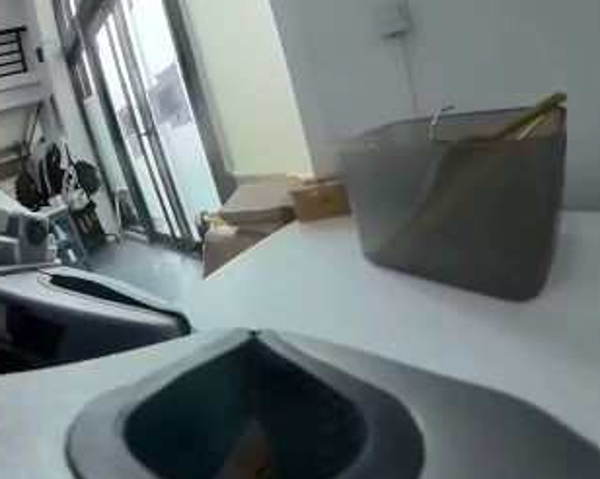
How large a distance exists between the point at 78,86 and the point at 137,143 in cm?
170.3

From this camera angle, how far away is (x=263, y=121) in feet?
5.019

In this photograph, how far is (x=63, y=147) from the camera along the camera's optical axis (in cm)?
285.3

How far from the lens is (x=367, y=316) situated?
0.486m

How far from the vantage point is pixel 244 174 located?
6.050 ft

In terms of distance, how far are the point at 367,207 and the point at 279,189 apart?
0.542 meters

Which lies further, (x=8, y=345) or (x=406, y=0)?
(x=406, y=0)

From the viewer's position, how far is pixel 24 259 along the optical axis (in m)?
0.132

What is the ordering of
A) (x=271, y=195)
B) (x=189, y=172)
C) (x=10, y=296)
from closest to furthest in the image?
(x=10, y=296)
(x=271, y=195)
(x=189, y=172)

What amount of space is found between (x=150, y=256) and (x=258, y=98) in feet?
7.164

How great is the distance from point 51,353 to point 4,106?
5.289 meters

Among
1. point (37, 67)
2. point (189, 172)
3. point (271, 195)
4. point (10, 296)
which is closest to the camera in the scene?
point (10, 296)

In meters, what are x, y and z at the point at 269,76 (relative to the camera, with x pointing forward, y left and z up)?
(1.347, 0.140, 0.828)

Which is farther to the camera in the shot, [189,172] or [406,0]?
[189,172]

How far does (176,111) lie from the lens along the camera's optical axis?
1.914 meters

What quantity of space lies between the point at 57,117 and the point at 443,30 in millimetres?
4517

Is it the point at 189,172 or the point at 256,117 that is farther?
the point at 189,172

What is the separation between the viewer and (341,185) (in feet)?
2.774

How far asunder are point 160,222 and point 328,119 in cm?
254.0

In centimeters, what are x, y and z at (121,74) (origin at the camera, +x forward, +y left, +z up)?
(209.3, 161.5, 146.7)

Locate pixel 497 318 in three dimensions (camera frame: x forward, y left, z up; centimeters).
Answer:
(39.9, -28.5, -12.1)

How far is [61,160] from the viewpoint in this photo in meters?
2.871

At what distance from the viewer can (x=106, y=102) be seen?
250.7 cm
